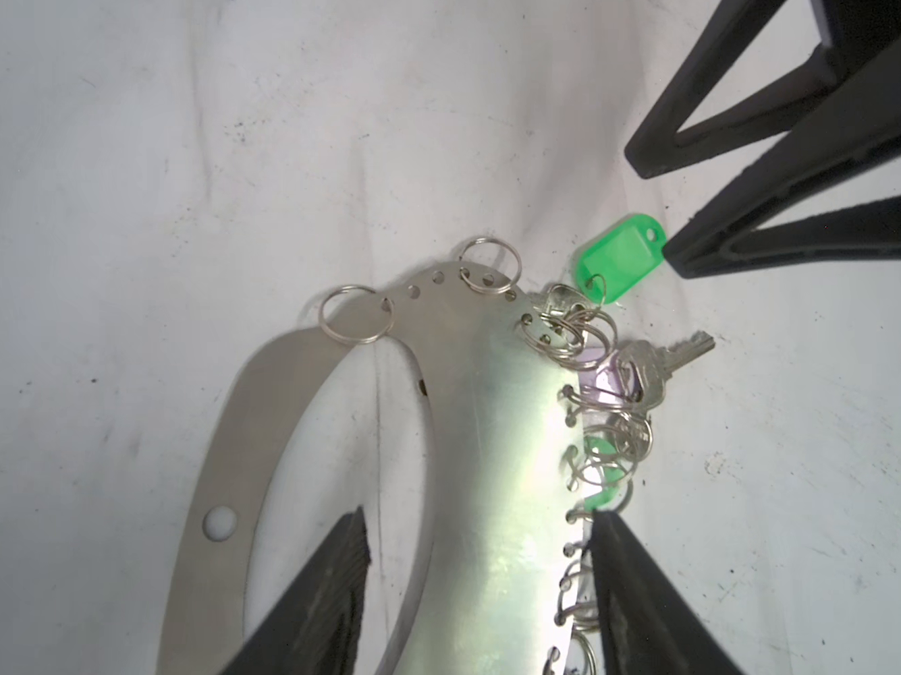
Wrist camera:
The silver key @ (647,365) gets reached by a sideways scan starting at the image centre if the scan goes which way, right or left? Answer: right
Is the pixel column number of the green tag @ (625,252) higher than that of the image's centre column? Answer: yes
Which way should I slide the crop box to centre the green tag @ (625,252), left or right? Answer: right
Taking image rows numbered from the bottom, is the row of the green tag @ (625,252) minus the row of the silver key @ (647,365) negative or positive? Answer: positive
